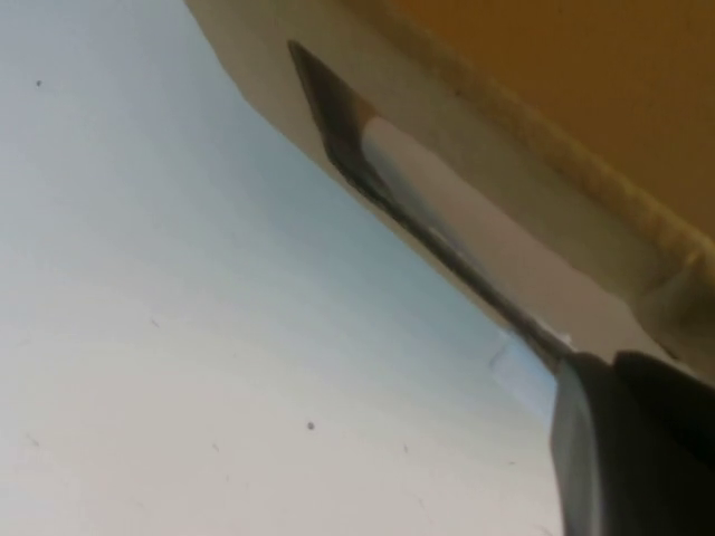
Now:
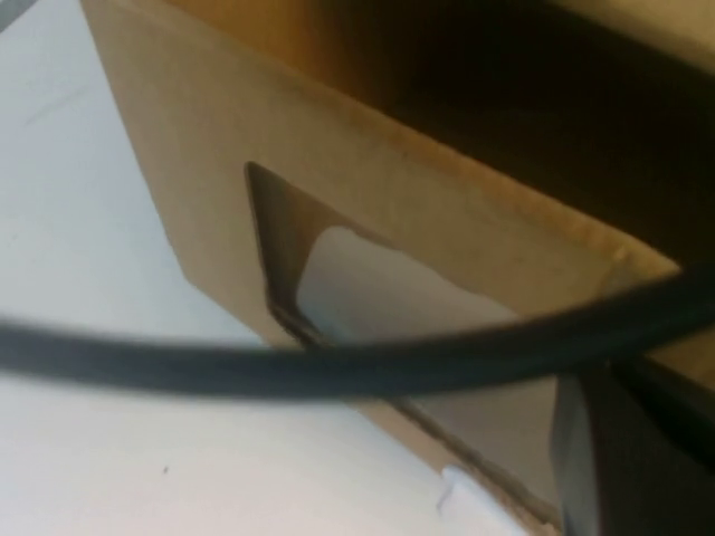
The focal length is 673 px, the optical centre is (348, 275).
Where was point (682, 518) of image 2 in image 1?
on the gripper
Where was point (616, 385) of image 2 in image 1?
on the gripper
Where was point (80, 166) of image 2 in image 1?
out of view
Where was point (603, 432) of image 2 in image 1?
on the gripper
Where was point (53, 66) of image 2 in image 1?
out of view
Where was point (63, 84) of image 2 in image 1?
out of view
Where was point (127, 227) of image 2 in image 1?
out of view
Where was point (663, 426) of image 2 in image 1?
on the gripper
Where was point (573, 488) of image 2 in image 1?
on the gripper
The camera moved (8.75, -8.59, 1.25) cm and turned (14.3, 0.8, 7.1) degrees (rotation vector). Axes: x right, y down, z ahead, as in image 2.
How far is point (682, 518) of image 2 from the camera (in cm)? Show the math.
Same point in image 1: it moves with the camera, so can't triangulate
Depth by eye ≈ 6.6 cm
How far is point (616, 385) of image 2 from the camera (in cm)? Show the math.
Same point in image 1: it moves with the camera, so can't triangulate
Depth by eye ≈ 9.9 cm
